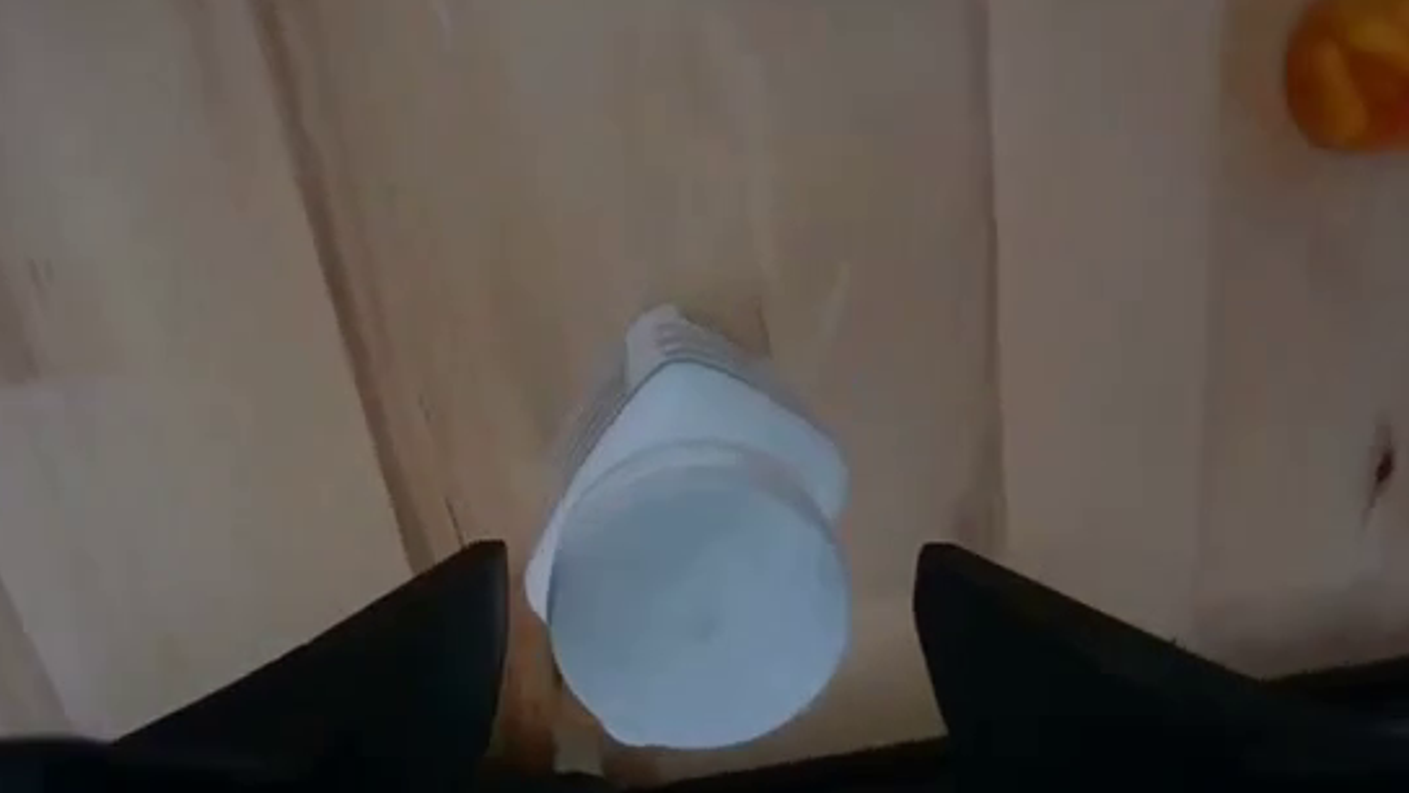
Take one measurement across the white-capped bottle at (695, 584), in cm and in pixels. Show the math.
Real size ≈ 5.2 cm
Endpoints: (625, 746), (777, 399)
Size in pixels = √((777 - 625)² + (746 - 399)²) = 379 px
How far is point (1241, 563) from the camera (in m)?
0.20
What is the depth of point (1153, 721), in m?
0.07
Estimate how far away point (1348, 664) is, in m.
0.21
